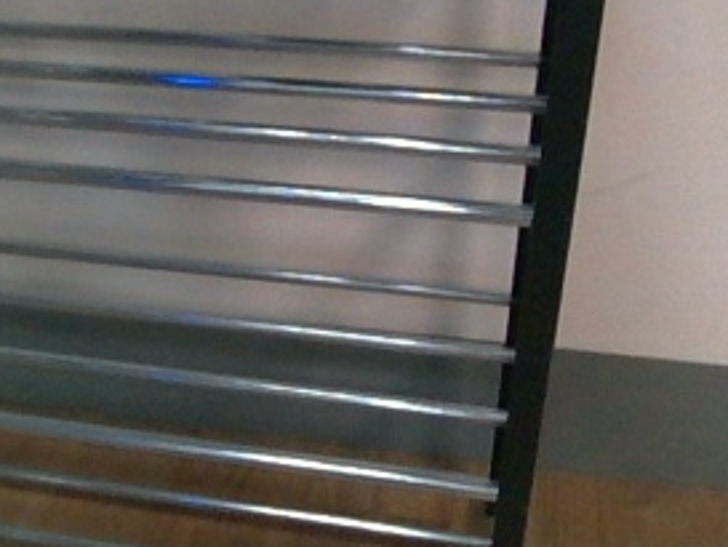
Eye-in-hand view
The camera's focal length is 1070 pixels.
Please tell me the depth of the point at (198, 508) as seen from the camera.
~866mm.
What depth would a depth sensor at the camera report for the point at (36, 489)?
~879mm.
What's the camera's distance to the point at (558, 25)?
~467mm.
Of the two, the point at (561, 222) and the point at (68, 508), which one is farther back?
The point at (68, 508).
